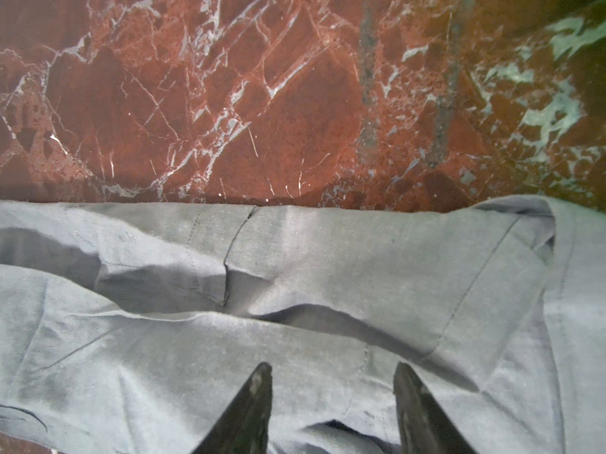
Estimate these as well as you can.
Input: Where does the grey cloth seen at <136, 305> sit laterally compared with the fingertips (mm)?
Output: left by 146 mm
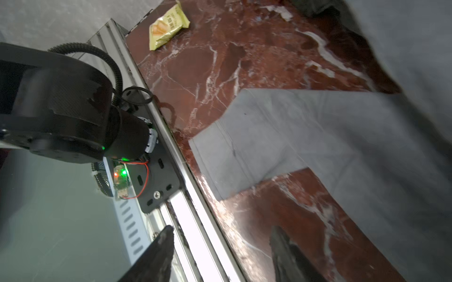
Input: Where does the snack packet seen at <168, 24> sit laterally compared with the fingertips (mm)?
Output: left by 88 mm
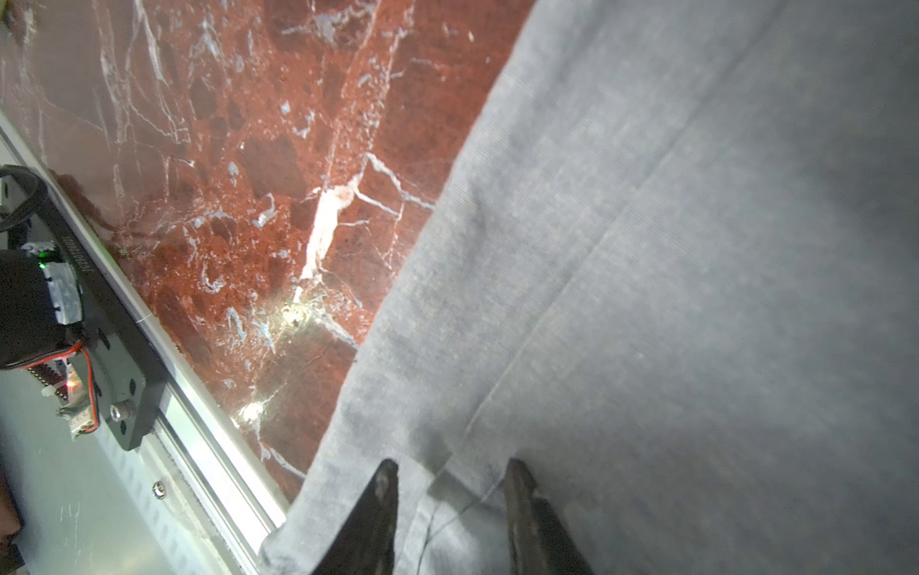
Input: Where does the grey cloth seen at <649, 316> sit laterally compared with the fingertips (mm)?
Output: right by 48 mm
